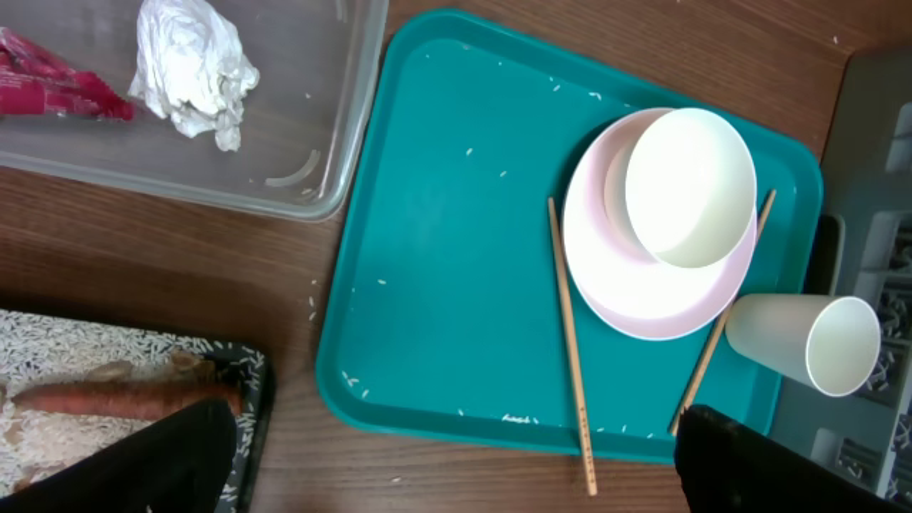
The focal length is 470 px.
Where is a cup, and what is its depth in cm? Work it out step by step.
Pixel: (805, 342)
Endpoints: (801, 382), (805, 295)
Span in the image = √((805 - 801)² + (382 - 295)²) = 87 px
True span ≈ 6.7 cm
Depth = focal length · true span / span in the image = 470 · 6.7 / 87 = 36.2 cm
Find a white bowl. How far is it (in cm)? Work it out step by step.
Pixel: (687, 187)
Endpoints: (691, 109), (691, 267)
Span in the image = 267 - 109 = 158 px
True span ≈ 12.0 cm
Depth = focal length · true span / span in the image = 470 · 12.0 / 158 = 35.7 cm
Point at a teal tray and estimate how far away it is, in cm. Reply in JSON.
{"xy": [443, 242], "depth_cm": 34.4}
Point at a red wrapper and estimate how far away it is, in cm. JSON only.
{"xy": [50, 77], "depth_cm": 24.4}
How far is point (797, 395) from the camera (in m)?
0.412
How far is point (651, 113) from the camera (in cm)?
36.2
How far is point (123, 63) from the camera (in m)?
0.281
